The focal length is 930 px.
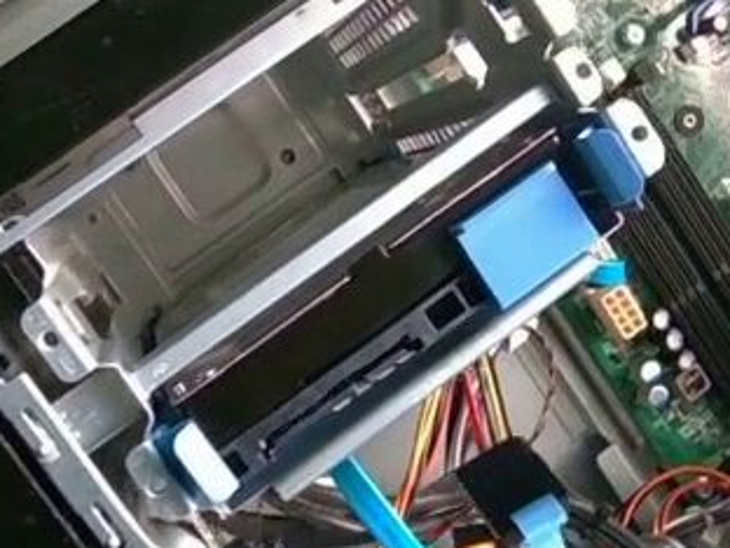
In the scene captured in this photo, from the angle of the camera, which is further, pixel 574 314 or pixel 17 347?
pixel 574 314

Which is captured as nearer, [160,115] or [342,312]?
[160,115]

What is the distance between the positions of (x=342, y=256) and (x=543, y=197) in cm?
4.4

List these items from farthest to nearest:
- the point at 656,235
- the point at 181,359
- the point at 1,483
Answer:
the point at 656,235 → the point at 181,359 → the point at 1,483

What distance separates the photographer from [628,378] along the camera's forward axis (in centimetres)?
36.2

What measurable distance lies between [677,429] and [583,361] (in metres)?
0.043

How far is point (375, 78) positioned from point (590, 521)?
0.162 m

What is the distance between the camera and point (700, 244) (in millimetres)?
358

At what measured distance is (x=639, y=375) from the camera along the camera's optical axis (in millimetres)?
362

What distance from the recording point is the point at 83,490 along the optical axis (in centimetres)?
16.9

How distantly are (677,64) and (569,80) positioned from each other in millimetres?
182

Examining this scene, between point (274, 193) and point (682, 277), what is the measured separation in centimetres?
15.4

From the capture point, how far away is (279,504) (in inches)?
10.86

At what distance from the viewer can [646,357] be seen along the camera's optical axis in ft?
1.187

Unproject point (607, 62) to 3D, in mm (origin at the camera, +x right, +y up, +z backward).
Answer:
(84, 74, -333)

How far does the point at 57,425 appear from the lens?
167mm

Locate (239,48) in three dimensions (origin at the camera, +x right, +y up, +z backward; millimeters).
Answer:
(-24, 43, -172)

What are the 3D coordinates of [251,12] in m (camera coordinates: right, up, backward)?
(-0.021, 0.048, -0.166)

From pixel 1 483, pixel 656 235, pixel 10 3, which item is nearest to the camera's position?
pixel 1 483

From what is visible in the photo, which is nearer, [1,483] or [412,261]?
[1,483]

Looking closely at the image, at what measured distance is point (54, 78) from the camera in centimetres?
15.8

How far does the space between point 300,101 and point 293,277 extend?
0.532 feet

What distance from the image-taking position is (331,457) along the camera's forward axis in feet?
0.662
